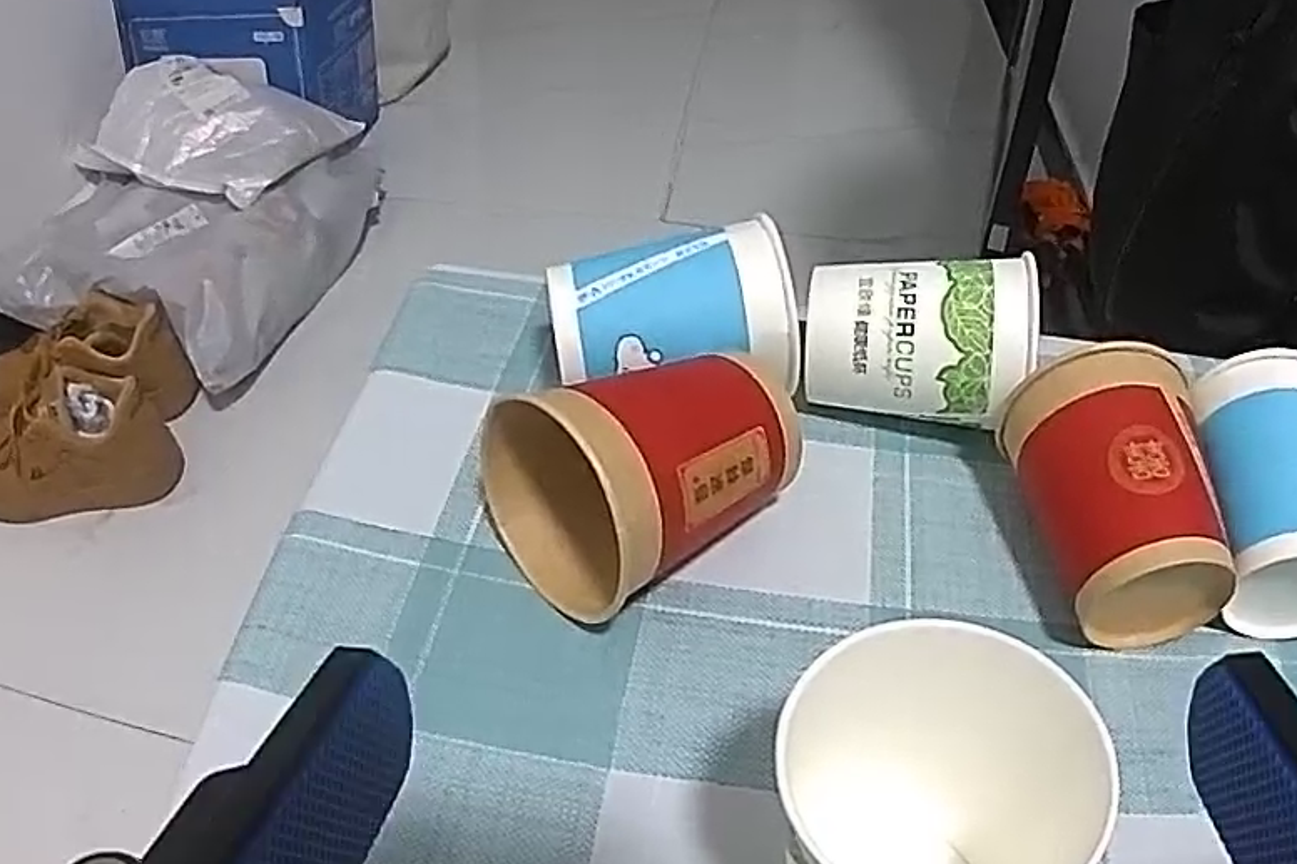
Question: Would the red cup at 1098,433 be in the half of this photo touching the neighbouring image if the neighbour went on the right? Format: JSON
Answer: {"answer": "yes"}

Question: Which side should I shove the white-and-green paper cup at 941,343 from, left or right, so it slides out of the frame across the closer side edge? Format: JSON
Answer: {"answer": "left"}

